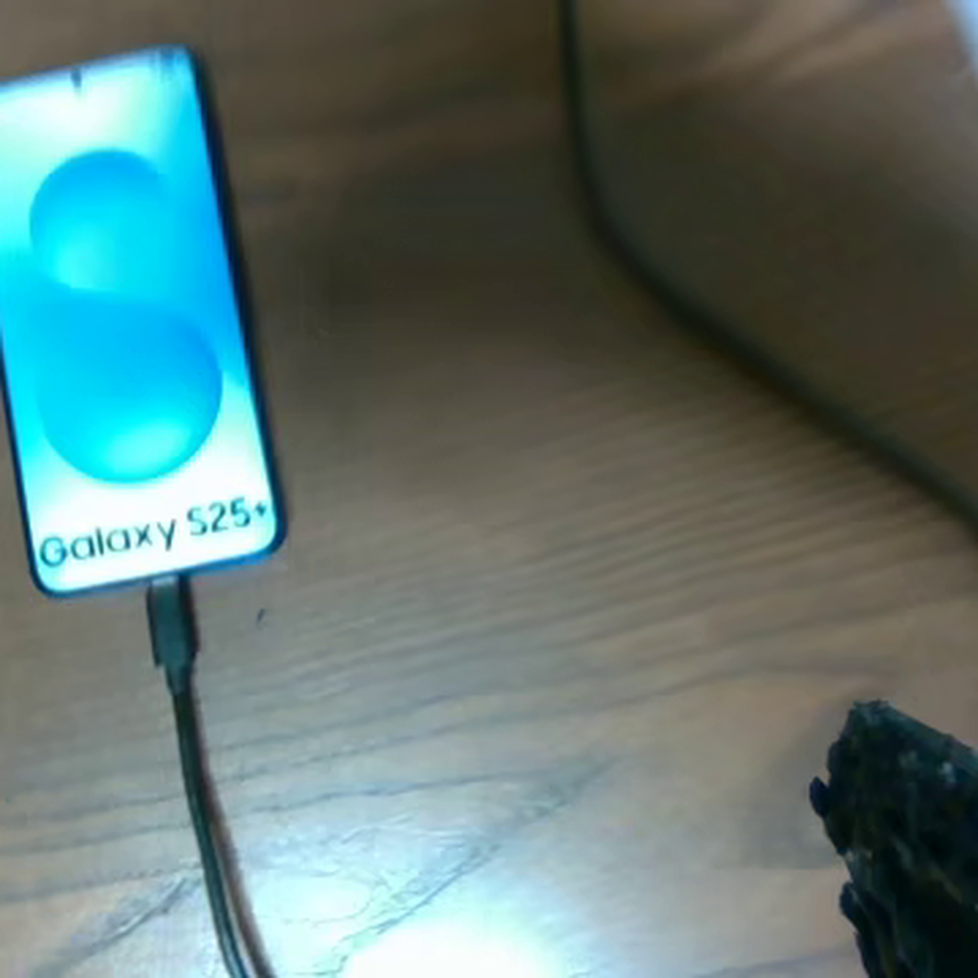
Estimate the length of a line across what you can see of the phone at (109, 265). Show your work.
Actual size: about 16.1 cm
Edge pixels: (77, 67), (161, 573)
Size in the image = sqrt((161 - 77)^2 + (573 - 67)^2) = 513 px
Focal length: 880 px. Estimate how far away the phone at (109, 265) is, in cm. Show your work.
Distance from the camera = focal length * actual size / size in the image = 880 * 16.1 / 513 = 27.6 cm
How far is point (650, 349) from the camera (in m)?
0.259
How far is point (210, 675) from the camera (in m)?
0.255
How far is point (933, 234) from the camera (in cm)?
25.8
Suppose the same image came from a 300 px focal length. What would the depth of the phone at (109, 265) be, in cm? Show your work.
Distance from the camera = focal length * actual size / size in the image = 300 * 16.1 / 513 = 9.4 cm
